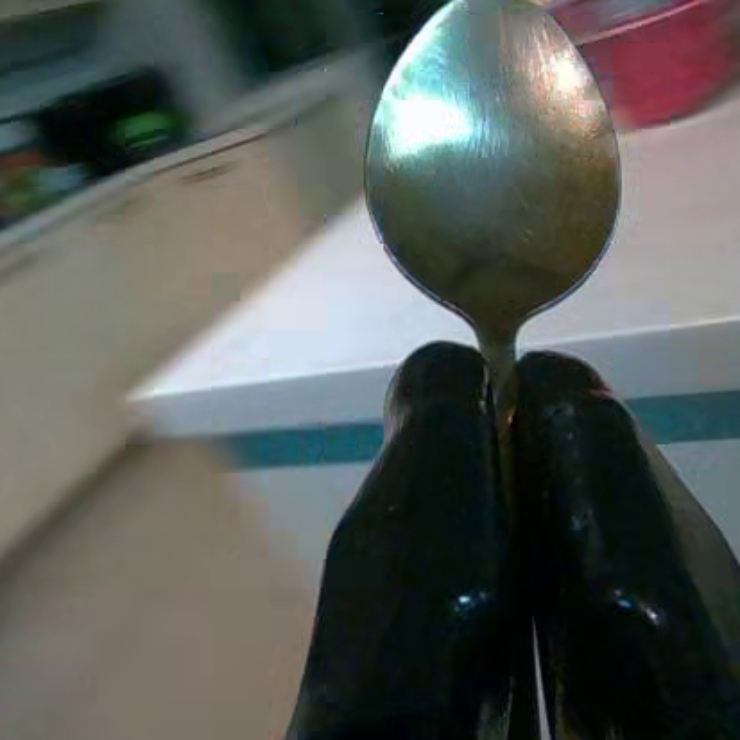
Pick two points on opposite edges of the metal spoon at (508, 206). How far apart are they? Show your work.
Physical span ~ 3.9 cm
Edges: (402, 270), (615, 142)
Apparent span = sqrt((615 - 402)**2 + (270 - 142)**2) = 249 px
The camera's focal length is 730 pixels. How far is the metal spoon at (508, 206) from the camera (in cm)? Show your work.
Depth = focal length * physical span / apparent span = 730 * 3.9 / 249 = 11.4 cm
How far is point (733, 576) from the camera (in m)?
0.062
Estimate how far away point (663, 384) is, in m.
0.262
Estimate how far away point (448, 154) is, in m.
0.110
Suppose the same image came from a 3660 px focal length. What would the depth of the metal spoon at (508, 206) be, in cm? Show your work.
Depth = focal length * physical span / apparent span = 3660 * 3.9 / 249 = 57.3 cm
